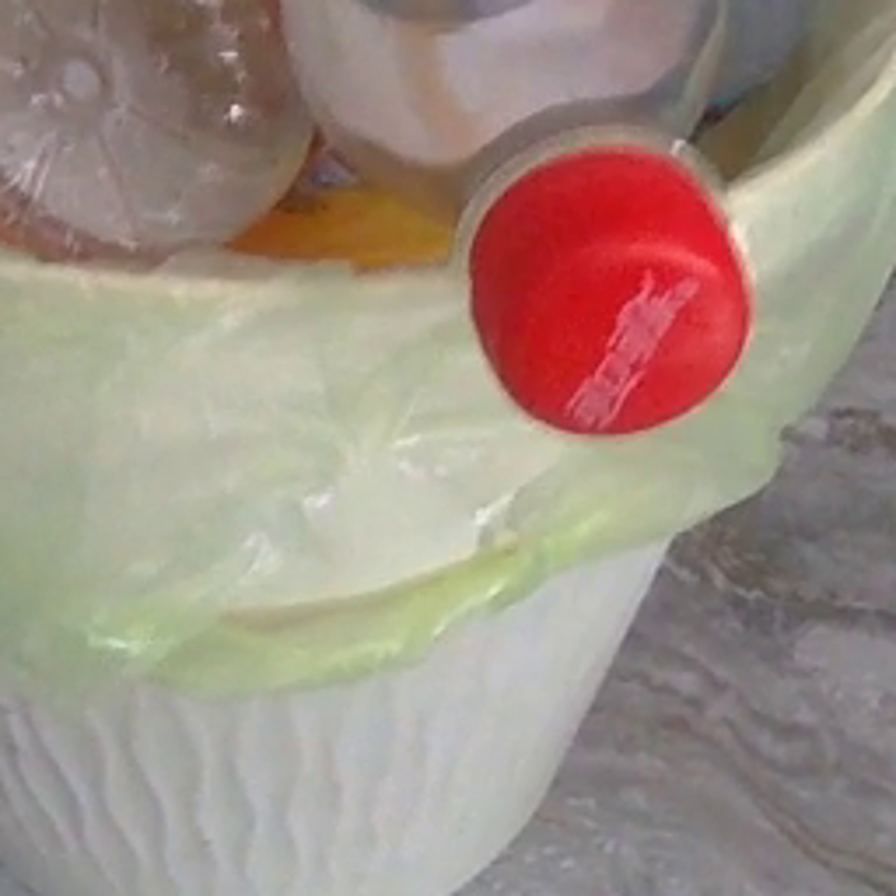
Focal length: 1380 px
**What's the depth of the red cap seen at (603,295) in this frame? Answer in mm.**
Roughly 143 mm from the viewpoint.

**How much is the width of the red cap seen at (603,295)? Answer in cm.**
3.0 cm

